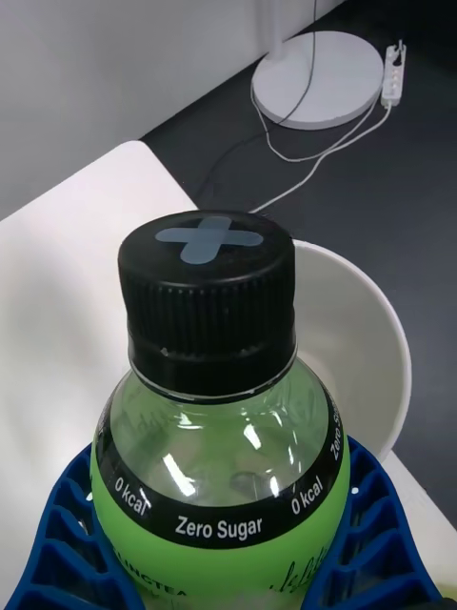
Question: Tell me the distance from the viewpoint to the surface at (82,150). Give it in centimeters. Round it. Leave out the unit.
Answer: 165

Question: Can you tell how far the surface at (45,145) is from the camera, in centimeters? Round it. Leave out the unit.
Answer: 154

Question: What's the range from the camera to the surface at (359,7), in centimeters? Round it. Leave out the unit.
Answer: 189

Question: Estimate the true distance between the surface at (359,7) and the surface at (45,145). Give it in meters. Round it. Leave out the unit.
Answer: 1.71

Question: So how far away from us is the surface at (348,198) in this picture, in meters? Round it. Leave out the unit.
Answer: 1.44

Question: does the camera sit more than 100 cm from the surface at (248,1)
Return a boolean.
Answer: True

